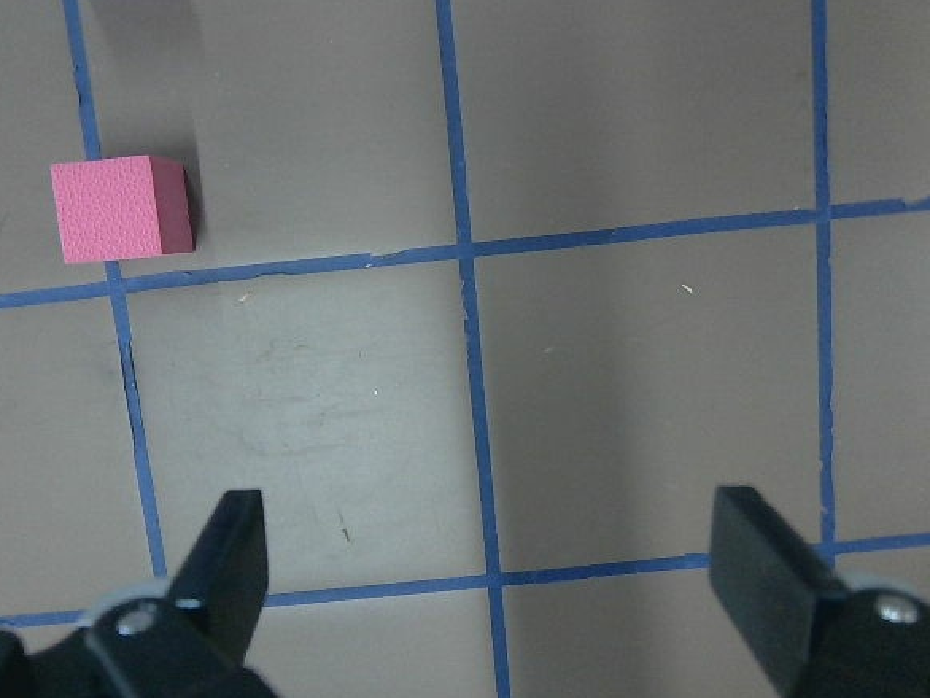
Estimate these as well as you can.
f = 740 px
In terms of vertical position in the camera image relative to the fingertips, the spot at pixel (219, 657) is further down.
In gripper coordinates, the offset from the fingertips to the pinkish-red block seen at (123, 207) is 202 millimeters to the left, 46 millimeters up and 292 millimeters forward.
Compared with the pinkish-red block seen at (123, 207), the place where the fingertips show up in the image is lower.
